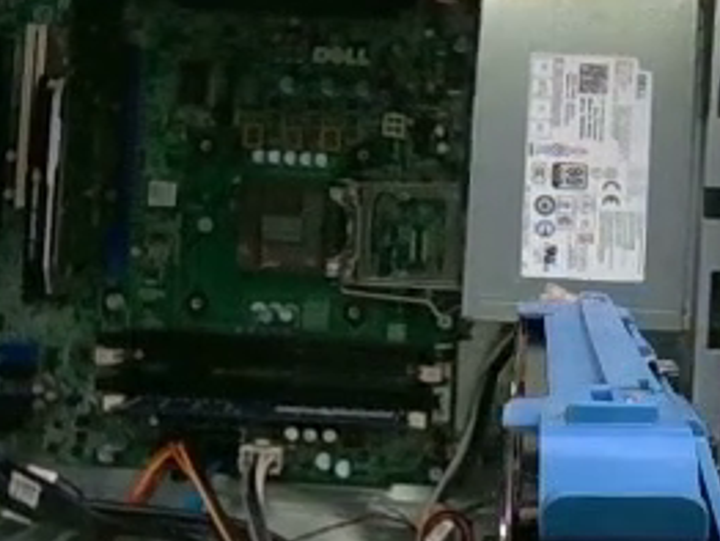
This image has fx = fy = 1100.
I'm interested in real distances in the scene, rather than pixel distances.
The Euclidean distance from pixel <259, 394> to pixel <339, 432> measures 4.1 centimeters.
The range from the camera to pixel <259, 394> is 52.4 centimeters.
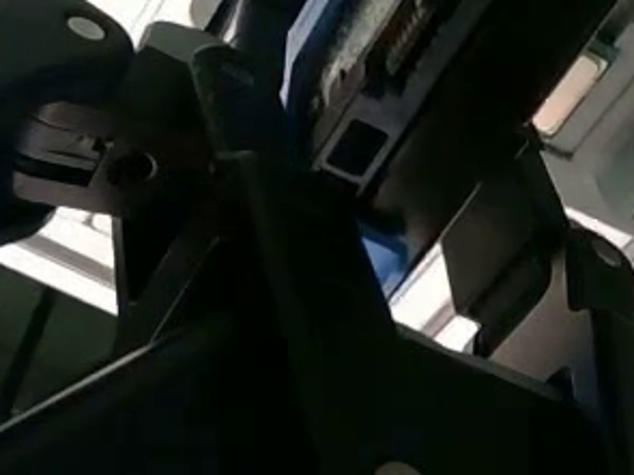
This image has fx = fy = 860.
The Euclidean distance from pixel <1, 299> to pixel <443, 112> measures 143.4 centimeters.
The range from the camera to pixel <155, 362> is 7.6 centimeters.
